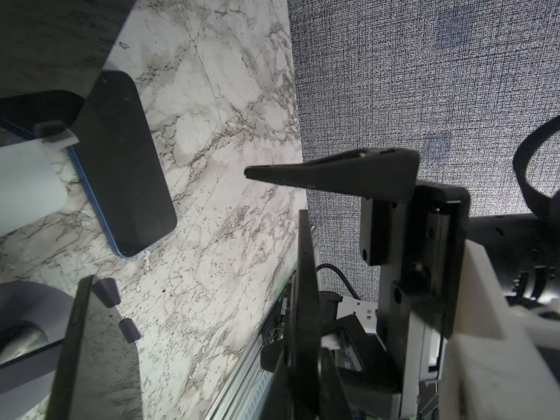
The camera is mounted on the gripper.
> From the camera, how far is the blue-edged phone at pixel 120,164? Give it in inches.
~9.4 inches
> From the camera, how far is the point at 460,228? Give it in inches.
~4.4 inches
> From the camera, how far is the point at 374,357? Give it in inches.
~5.7 inches
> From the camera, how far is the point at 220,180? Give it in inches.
~14.8 inches
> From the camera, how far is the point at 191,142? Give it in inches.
~12.7 inches
